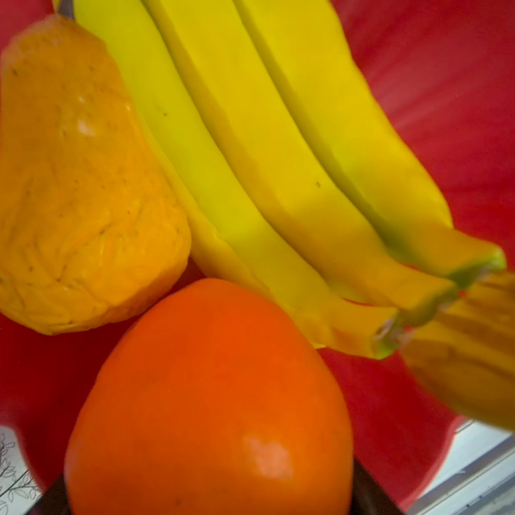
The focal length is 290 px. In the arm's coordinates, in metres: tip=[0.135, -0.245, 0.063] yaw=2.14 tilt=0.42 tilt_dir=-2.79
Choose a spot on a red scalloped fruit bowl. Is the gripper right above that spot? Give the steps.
Red scalloped fruit bowl: at (483, 76)
Where the gripper would land: (217, 400)
Offset right in the picture ≈ 0.101 m
Offset up in the picture ≈ 0.116 m
Picture right, in the arm's axes = (cos(yaw), sin(yaw)) = (cos(2.14), sin(2.14)) = (-0.539, 0.842)
Picture up, in the arm's axes = (-sin(yaw), cos(yaw)) = (-0.842, -0.539)
Move = offset right * picture right + offset up * picture up = 0.101 * (-0.539, 0.842) + 0.116 * (-0.842, -0.539) = (-0.152, 0.023) m
Goal = tip + move = (0.135, -0.245) + (-0.152, 0.023) = (-0.017, -0.222) m
Distance to move = sqrt((-0.152)^2 + 0.023^2) = 0.154 m
Lined up (within 0.02 m)? 0.154 >= 0.02, so no
